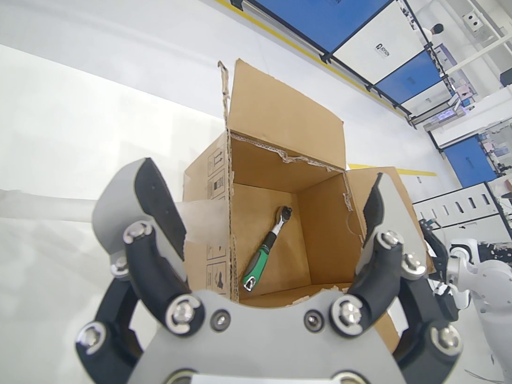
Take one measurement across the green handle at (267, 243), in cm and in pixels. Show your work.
Real span ~ 19.7 cm
Endpoints: (245, 289), (286, 206)
Span in pixels = sqrt((286 - 245)**2 + (289 - 206)**2) = 93 px
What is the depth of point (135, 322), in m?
0.285
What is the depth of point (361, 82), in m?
3.807
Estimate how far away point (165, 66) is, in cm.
129.1
